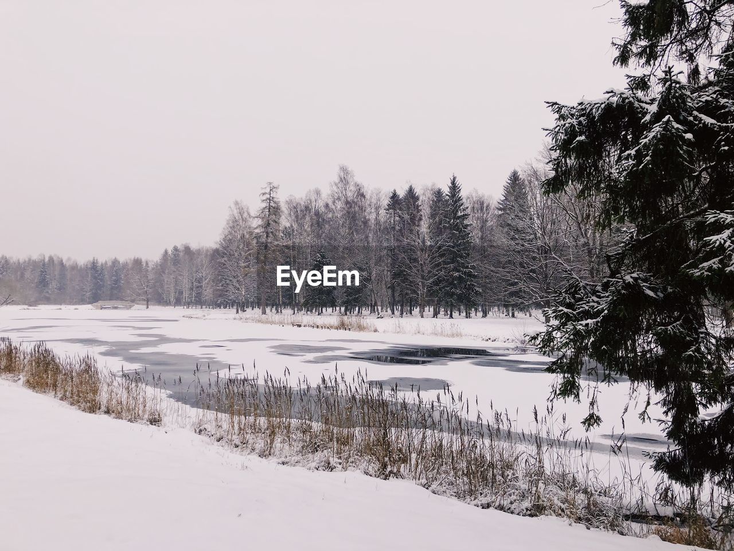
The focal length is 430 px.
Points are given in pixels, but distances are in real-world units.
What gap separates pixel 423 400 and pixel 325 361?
605 centimetres

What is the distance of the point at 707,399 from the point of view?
132 inches

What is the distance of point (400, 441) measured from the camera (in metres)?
5.87

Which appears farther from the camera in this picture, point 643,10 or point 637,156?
point 643,10

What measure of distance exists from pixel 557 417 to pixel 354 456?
4205mm

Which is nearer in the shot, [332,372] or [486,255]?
[332,372]

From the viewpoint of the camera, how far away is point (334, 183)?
50.8 m

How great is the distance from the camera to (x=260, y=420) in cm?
710

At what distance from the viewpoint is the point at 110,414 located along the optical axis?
25.8 ft

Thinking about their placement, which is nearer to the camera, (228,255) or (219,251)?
(228,255)

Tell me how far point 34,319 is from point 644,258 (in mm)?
45195

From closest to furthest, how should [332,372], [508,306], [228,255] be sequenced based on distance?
[332,372] < [508,306] < [228,255]

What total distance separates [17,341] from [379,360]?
1679cm

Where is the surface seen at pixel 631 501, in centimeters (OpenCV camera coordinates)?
(282, 242, 462)

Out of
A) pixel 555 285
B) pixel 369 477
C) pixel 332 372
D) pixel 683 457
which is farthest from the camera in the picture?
pixel 555 285

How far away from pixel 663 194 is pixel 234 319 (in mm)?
40191

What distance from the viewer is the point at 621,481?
5223 mm

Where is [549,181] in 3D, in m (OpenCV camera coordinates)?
(1.58, -0.81, 3.76)

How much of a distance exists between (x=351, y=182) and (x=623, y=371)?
4906 centimetres

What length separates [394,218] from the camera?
48094 millimetres

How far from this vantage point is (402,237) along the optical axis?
145 ft

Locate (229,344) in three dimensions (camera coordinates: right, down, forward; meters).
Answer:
(-6.35, 3.18, 19.92)

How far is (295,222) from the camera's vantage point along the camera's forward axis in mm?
51344
